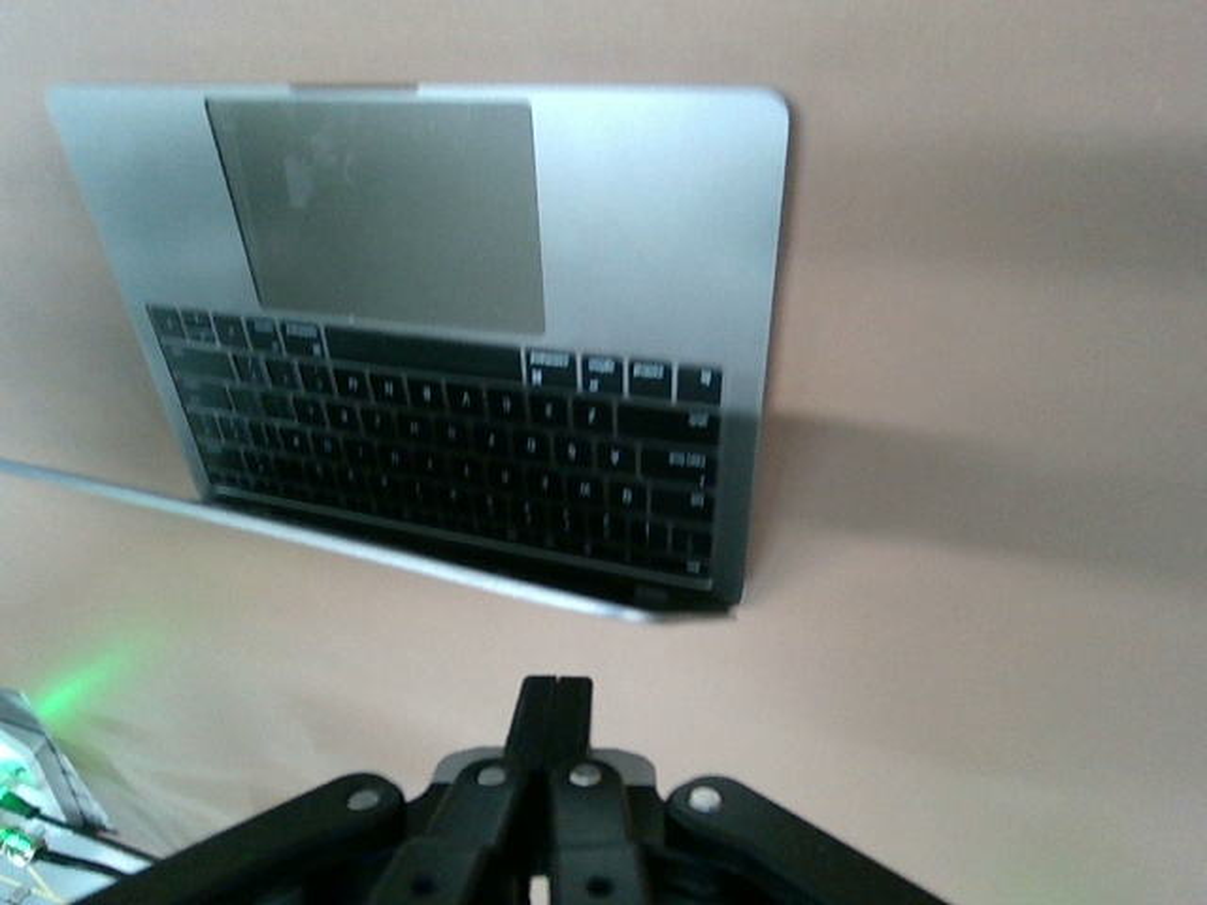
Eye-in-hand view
> Determine the physical width of the trackpad. Answer in centimeters.
8.7cm
